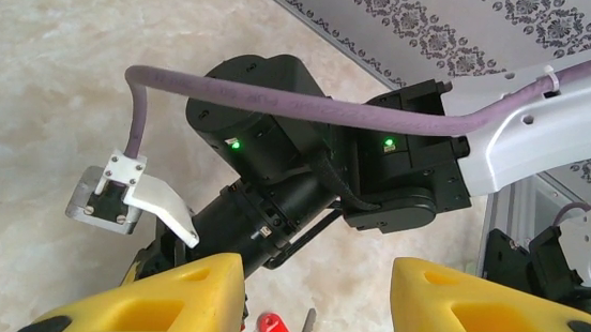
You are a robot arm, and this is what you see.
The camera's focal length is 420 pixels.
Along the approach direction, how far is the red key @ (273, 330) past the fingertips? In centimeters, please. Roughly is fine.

19

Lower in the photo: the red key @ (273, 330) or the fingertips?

the red key @ (273, 330)

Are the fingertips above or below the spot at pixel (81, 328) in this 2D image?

above

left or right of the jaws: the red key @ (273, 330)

left

